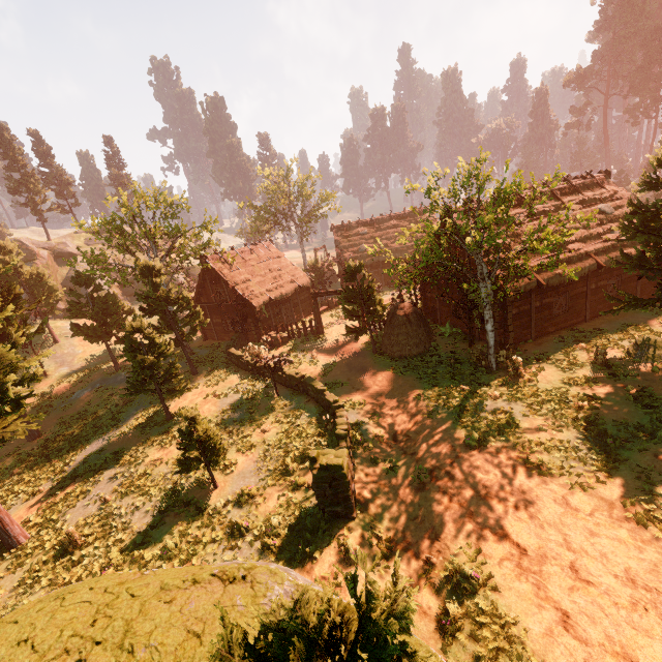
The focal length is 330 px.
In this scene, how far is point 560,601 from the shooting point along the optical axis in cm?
737

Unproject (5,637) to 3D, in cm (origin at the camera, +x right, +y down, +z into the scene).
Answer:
(-384, 362, 390)

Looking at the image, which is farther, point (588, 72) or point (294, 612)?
point (588, 72)

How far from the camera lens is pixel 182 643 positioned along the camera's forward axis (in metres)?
4.00

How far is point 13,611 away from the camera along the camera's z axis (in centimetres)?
438

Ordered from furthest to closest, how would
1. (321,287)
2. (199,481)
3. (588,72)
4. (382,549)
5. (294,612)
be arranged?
1. (588,72)
2. (321,287)
3. (199,481)
4. (382,549)
5. (294,612)

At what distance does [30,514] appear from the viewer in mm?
14273

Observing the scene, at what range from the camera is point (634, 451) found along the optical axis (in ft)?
34.3

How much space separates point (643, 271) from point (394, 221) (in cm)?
2905

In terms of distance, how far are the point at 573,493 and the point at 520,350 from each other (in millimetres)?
9735

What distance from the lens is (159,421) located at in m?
19.1

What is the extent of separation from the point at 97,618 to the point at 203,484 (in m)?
9.92

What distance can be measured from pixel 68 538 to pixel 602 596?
16.3 m

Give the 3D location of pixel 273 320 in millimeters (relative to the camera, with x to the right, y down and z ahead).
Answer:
(-5152, -975, 29703)

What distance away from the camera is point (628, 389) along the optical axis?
13.1 metres

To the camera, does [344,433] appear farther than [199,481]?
No

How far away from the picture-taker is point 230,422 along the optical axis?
17.8m

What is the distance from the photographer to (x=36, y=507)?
14742 mm

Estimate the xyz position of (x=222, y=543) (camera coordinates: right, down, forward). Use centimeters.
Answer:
(-348, 685, 1066)

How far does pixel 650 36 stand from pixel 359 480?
262 ft

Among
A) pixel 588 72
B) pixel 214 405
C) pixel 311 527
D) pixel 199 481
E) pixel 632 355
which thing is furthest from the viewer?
pixel 588 72

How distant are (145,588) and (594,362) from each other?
18508mm

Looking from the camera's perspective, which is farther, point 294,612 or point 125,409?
point 125,409
